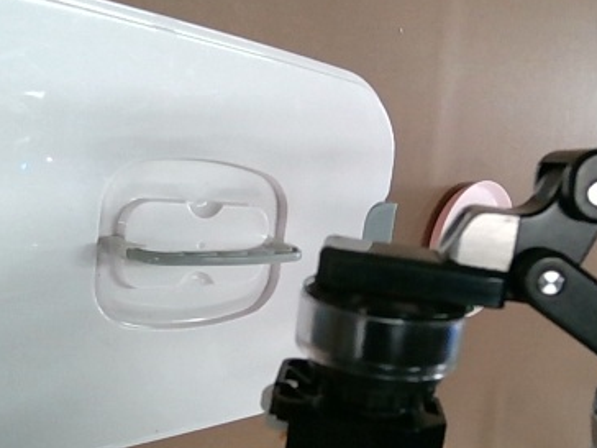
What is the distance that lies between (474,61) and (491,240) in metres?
0.677

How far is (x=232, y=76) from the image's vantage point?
1.215 feet

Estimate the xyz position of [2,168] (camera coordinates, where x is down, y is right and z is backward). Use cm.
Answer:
(-2.5, -13.1, -29.7)

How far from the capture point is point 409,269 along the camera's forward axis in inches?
5.77

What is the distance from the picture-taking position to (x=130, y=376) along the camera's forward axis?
0.361 meters

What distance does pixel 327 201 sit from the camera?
0.437 meters

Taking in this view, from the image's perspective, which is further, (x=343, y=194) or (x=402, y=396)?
(x=343, y=194)

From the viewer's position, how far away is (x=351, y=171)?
44.8cm

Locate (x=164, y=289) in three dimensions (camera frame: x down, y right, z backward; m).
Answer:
(0.037, -0.074, -0.365)

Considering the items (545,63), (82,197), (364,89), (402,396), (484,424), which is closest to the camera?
(402,396)

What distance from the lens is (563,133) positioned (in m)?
0.961

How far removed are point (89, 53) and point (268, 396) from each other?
0.219 m

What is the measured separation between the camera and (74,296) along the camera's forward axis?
0.330m

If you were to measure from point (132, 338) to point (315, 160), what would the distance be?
0.162 metres

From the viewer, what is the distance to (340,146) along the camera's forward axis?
17.21 inches

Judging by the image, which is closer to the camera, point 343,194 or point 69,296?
point 69,296

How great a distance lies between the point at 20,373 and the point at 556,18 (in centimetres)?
84.2

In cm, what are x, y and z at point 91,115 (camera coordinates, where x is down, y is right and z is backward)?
(-5.2, -10.0, -32.0)

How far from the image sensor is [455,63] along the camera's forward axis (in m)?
0.749

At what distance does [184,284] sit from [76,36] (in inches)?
5.65

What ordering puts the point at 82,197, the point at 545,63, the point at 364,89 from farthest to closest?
1. the point at 545,63
2. the point at 364,89
3. the point at 82,197

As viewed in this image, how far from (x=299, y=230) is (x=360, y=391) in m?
0.284
